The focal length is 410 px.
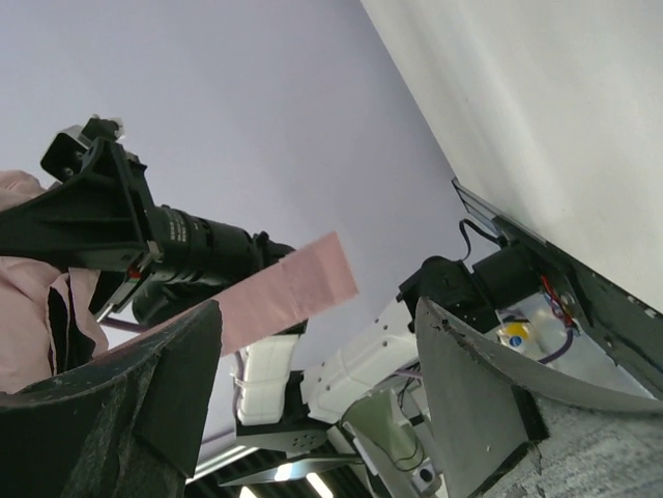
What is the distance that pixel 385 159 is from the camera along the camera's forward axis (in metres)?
0.734

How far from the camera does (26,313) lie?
193 millimetres

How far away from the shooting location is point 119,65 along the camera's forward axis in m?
0.688

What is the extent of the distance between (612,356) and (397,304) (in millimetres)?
216

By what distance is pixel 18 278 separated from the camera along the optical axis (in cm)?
19.3

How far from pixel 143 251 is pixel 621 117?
26.7 centimetres

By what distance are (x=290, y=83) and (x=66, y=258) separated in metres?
0.566

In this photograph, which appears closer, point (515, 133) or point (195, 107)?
point (515, 133)

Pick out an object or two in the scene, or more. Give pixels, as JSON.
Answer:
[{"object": "flat pink strap", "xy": [290, 296]}]

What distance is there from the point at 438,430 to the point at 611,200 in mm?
197

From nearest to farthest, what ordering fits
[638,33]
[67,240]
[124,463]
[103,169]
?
[124,463] < [638,33] < [67,240] < [103,169]

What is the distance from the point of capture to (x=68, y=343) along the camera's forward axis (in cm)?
20.8

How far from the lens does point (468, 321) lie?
44.2 cm

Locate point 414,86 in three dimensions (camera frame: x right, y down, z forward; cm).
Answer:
(12.3, -23.5, 58.3)

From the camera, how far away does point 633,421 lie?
46mm

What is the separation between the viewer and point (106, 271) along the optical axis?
247mm

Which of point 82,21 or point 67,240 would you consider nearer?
point 67,240

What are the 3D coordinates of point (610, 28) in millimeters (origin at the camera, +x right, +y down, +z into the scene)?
(115, -90, 164)
